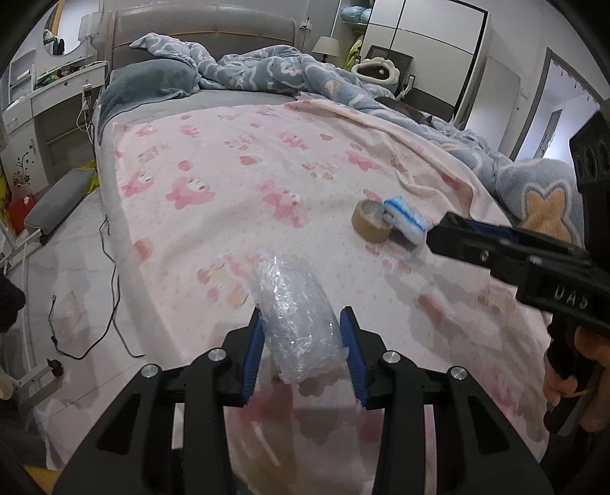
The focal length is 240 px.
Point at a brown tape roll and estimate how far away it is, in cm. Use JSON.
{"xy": [369, 224], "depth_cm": 21.3}
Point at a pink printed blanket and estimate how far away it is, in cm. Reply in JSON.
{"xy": [206, 191], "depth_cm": 23.3}
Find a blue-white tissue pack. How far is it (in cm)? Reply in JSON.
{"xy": [407, 221], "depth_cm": 20.8}
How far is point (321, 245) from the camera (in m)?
0.205
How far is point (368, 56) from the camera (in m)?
1.544
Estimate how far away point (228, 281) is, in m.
0.166
